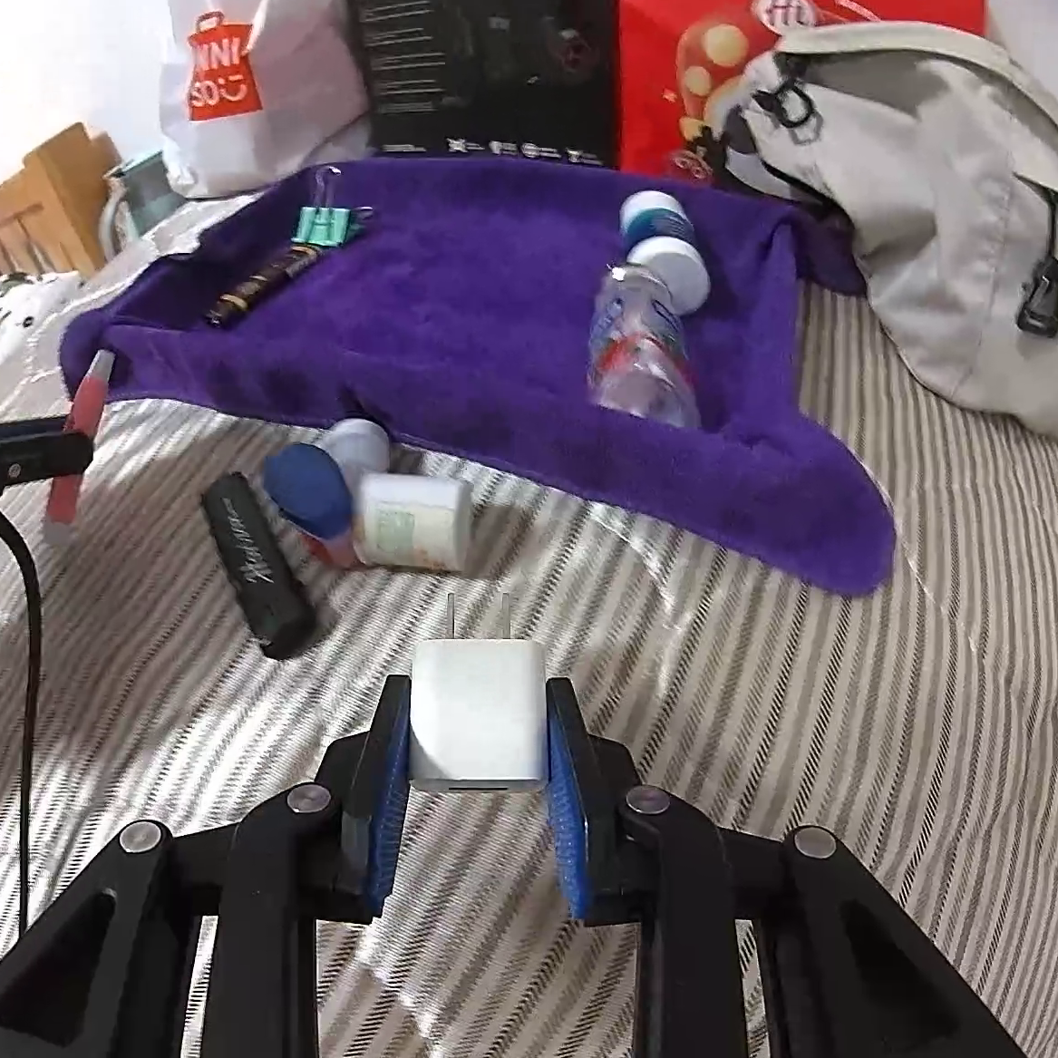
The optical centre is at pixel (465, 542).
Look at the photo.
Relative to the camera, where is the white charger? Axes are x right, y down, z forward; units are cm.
(0.0, 2.7, 10.3)
